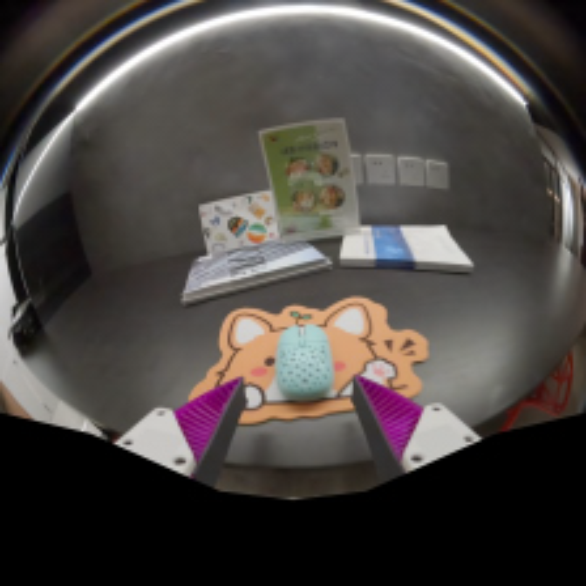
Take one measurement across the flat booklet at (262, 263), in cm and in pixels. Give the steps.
Actual size ≈ 30.6 cm
Opposite edges: (185, 283), (317, 250)
Apparent size = √((317 - 185)² + (283 - 250)²) = 136 px
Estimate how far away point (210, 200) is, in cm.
61.3
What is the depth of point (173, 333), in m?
0.330
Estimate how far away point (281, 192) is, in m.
0.537
